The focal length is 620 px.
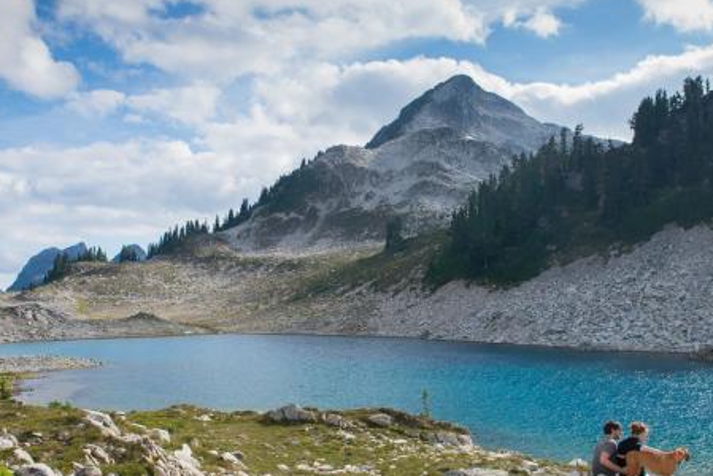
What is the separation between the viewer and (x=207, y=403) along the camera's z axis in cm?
5970

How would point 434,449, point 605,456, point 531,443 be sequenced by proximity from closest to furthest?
point 605,456, point 434,449, point 531,443

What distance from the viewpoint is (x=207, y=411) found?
144 feet

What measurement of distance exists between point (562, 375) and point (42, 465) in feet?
199

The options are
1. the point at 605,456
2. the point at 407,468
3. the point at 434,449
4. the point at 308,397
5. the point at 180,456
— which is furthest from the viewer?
the point at 308,397

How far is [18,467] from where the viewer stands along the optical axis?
1868 centimetres

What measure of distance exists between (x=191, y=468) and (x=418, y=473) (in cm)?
1091

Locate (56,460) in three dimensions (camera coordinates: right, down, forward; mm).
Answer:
(-9827, 7372, 20567)

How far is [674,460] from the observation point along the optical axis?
16774mm

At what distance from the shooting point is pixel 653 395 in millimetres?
54816

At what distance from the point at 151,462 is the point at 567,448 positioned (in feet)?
91.2

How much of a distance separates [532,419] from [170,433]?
28856 mm

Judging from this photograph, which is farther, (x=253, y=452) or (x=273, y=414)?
(x=273, y=414)

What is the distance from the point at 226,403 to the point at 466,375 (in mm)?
29212

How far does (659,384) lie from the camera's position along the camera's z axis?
60358 millimetres

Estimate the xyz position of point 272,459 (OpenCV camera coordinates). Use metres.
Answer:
(-4.09, 10.88, 29.98)

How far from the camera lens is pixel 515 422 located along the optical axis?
47080 millimetres

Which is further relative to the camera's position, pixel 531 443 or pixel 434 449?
pixel 531 443

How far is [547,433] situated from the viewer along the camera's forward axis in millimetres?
42742

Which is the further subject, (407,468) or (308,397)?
(308,397)

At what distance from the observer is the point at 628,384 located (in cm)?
6071

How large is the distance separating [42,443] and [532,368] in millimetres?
63210

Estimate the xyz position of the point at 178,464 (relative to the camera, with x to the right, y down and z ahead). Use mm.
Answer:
(-6400, 8213, 22342)
